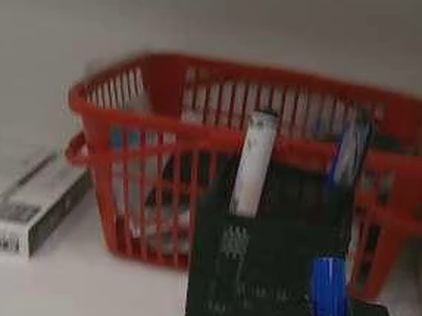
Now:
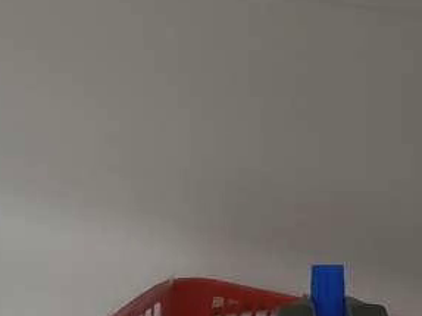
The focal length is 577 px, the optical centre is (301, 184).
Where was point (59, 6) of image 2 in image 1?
out of view
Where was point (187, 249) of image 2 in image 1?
[160, 28]
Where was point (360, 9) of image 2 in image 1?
out of view
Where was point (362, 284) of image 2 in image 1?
[313, 52]
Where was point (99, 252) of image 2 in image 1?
[80, 36]
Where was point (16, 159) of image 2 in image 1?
out of view
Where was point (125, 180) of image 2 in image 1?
out of view
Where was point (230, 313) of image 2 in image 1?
[201, 82]
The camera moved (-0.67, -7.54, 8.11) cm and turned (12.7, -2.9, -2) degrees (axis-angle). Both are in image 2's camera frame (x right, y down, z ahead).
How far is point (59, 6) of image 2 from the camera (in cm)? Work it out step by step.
In image 1: out of view, so can't triangulate
Depth by eye ≈ 42.0 cm
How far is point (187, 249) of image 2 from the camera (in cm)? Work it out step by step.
In image 1: (160, 28)
Lens distortion: small
Corrected for the turn = (160, 28) rotated by (-12.7, 2.9, 2) degrees = (198, 156)
Parallax in y = 156 − 249 = -93 px
Pixels from centre = 156 − 184 = -28 px
Depth = (focal length × move down − pixels from centre × move ahead) / parallax = (577 × (-7.54) − (-28) × 8.11) / (-93) = (-4350.58 − (-227.08)) / (-93) = -4123.5 / (-93) = 44.3 cm
